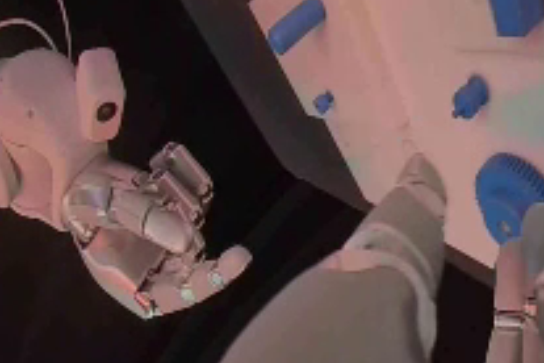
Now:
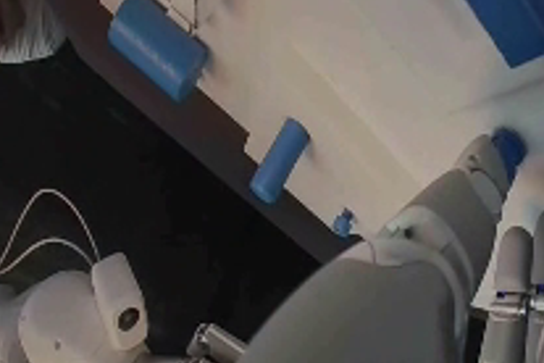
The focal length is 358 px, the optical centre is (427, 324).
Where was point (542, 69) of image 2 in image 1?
[515, 46]
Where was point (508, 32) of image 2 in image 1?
[502, 14]
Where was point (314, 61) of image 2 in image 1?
out of view
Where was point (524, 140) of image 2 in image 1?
[489, 89]
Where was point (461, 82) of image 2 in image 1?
[460, 30]
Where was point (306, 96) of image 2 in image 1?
out of view
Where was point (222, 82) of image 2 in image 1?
out of view
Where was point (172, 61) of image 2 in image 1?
out of view
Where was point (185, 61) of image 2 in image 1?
out of view
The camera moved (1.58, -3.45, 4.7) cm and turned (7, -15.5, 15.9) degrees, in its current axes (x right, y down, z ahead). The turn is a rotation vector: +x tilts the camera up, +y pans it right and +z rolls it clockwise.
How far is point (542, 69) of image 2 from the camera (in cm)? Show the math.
Match in image 1: (515, 46)
Lens distortion: too large to triangulate
Depth by eye ~ 8.2 cm
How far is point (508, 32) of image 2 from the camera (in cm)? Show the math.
Match in image 1: (502, 14)
Lens distortion: too large to triangulate
Depth by eye ~ 5.9 cm
